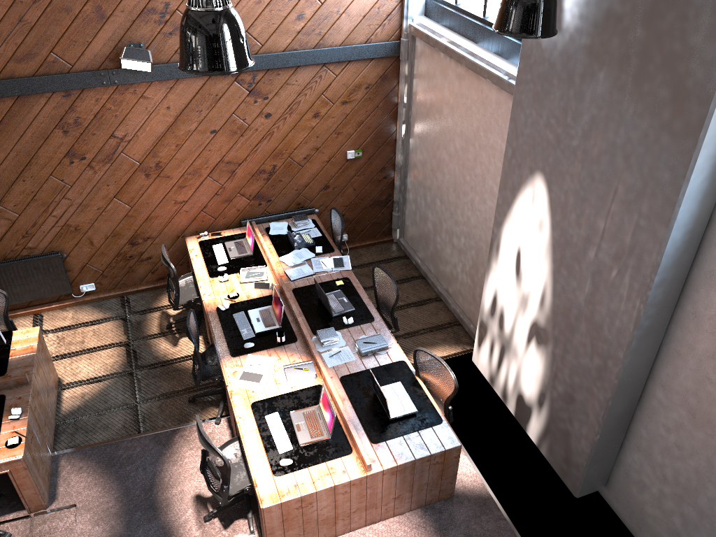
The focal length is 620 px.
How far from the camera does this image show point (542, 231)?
5215 millimetres

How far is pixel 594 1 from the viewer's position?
163 inches

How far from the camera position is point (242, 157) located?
302 inches

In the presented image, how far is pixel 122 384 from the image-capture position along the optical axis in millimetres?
6804

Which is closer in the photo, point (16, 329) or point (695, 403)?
point (695, 403)

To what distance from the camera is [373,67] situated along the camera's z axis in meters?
7.65

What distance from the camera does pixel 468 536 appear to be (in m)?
5.36

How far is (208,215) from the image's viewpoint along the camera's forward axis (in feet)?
26.1

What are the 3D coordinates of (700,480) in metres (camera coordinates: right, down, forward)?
(2.51, 1.56, 4.54)

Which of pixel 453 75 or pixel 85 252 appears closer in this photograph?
pixel 453 75

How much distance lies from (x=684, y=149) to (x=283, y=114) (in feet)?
16.2

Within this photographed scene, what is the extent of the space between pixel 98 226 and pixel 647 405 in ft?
20.4

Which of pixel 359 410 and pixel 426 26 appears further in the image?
pixel 426 26

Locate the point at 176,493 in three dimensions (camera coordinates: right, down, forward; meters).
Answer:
(-1.66, 2.06, 5.68)

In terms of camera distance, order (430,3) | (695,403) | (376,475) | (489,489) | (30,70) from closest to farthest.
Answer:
(695,403) → (376,475) → (489,489) → (30,70) → (430,3)

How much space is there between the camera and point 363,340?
6.24 m

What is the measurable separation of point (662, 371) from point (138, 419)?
4.95 m

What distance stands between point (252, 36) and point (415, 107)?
2175mm

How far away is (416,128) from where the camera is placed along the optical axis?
791 centimetres

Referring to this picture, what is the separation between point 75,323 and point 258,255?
241cm

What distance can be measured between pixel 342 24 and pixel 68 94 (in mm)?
3125

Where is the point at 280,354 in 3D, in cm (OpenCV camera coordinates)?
(-77, 85, 614)

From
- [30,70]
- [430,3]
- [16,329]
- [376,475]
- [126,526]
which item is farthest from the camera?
[430,3]
